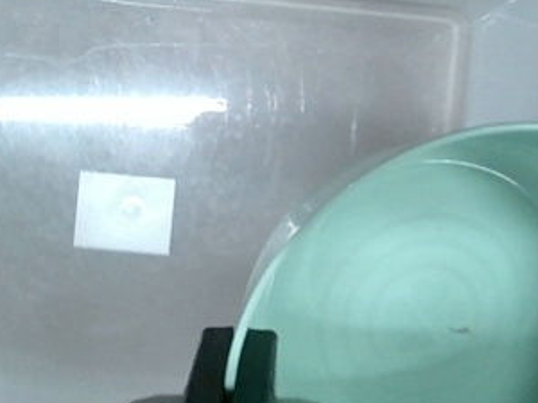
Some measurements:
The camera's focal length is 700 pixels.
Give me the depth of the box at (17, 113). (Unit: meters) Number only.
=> 0.321
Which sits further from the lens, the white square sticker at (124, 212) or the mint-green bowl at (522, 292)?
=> white square sticker
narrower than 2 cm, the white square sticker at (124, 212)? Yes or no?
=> No
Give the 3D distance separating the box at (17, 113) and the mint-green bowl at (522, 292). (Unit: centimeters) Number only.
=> 23.3
